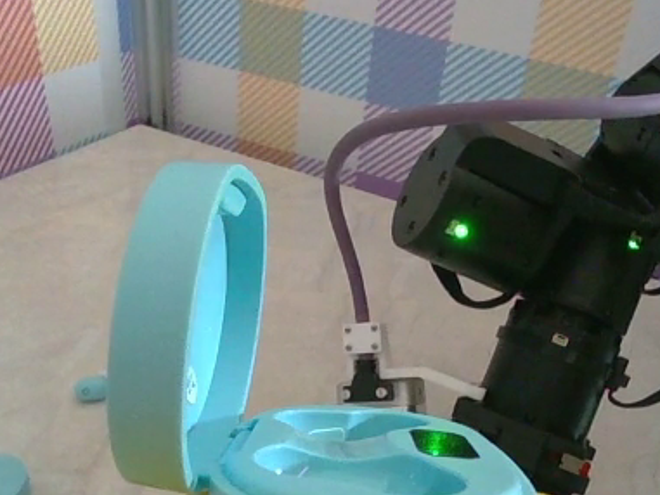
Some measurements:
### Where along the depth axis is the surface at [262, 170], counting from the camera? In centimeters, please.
approx. 79.6 cm

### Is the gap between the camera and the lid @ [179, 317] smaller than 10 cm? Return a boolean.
true

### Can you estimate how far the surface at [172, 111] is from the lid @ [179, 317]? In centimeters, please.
approx. 91.0 cm

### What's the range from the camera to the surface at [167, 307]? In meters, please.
approx. 0.071 m

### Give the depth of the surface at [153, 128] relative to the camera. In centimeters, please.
approx. 87.5 cm

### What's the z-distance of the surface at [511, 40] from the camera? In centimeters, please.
approx. 71.1 cm

